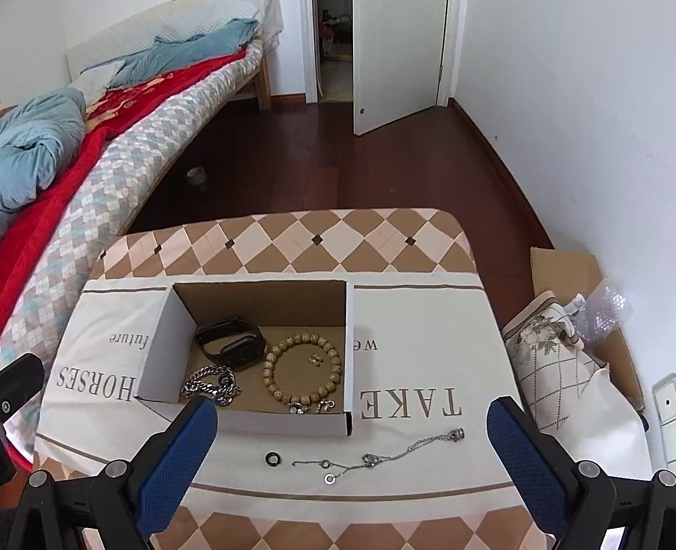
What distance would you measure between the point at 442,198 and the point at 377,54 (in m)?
0.811

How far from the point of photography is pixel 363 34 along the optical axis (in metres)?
1.191

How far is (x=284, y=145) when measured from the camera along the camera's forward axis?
5.151ft

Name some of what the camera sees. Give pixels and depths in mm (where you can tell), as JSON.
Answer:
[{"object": "black smart band", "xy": [230, 348]}, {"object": "silver chain bracelet", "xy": [211, 388]}, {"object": "thin silver necklace", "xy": [375, 460]}, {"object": "cushion", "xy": [555, 364], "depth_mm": 533}, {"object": "wooden bead bracelet", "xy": [301, 369]}, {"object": "open cardboard box", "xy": [345, 348]}]

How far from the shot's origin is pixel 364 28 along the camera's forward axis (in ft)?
3.830

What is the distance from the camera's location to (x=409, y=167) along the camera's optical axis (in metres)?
1.386

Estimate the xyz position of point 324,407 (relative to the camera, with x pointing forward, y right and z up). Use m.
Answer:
(0.279, -0.013, -0.120)

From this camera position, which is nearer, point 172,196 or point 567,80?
point 567,80

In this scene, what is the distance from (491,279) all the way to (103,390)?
103.3cm

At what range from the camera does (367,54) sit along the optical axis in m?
1.286

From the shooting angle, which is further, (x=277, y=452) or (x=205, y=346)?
(x=205, y=346)

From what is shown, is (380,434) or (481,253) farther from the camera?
(481,253)

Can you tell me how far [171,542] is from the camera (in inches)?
7.48

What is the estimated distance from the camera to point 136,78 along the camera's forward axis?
131.1cm

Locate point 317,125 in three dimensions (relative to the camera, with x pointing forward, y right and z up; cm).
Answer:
(172.2, -12.2, 85.1)

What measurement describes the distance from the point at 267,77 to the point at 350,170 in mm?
1059

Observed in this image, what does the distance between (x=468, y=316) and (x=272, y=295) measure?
21.3 cm

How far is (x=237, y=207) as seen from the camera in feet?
4.090
